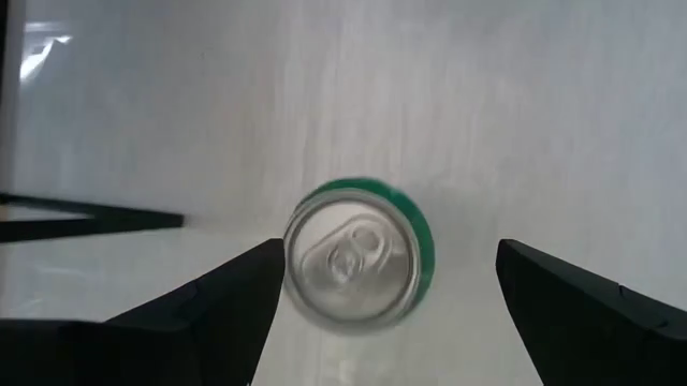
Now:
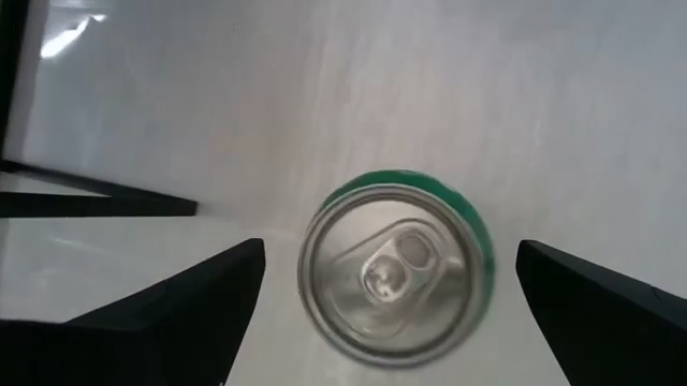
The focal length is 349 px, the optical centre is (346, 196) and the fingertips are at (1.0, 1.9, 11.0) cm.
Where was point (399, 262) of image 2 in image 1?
[355, 250]
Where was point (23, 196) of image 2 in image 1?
[18, 224]
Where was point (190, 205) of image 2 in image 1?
[177, 218]
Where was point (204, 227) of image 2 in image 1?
[192, 239]
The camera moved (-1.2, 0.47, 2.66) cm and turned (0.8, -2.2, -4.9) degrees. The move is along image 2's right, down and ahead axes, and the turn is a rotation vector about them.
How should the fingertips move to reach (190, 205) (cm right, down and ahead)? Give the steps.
In image 1: (177, 218)
Lens distortion: small
With the camera's turn undone = (177, 218) rotated by (-0.8, 2.2, 4.9) degrees = (192, 209)
Shift in y = 209 − 205 = 4 px, too small to triangulate
Estimated depth ≈ 24.3 cm
Right of the camera = (x − centre x) × depth / focal length = (190 − 346) × 24.3 / 349 = -10.9 cm
Down from the camera = (y − centre y) × depth / focal length = (205 − 196) × 24.3 / 349 = 0.6 cm
Offset = (right, down, depth) − fingertips = (-10.9, 0.6, 24.3) − (1.0, 1.9, 11.0) = (-11.9, -1.3, 13.3) cm
Would the fingertips close on that exact spot? no
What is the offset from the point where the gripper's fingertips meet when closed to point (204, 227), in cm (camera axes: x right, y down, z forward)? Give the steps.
In image 1: (192, 239)
Lens distortion: small
With the camera's turn undone = (192, 239) rotated by (-0.8, 2.2, 4.9) degrees = (204, 231)
Shift in y = 231 − 227 = 4 px, too small to triangulate
Estimated depth ≈ 25.0 cm
Right of the camera ≈ -10.3 cm
Down from the camera ≈ 2.3 cm
Offset = (right, down, depth) − fingertips = (-10.3, 2.3, 25.0) − (1.0, 1.9, 11.0) = (-11.3, 0.4, 14.0) cm
Would the fingertips close on that exact spot? no
